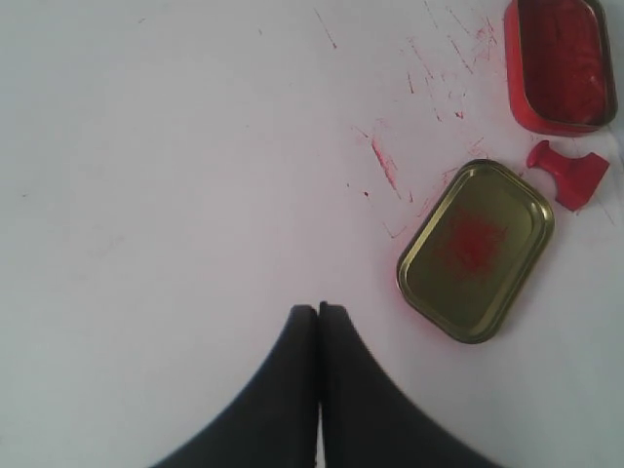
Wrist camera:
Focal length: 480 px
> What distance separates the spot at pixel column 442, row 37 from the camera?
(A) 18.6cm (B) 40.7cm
B
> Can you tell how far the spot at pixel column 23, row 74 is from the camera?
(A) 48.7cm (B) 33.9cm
B
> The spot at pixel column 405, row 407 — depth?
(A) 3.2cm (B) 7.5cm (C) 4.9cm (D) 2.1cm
B
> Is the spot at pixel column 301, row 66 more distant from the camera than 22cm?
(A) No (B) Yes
B
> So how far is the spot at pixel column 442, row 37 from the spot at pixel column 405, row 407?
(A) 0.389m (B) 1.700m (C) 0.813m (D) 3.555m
A
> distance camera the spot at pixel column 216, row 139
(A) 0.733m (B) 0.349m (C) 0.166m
B
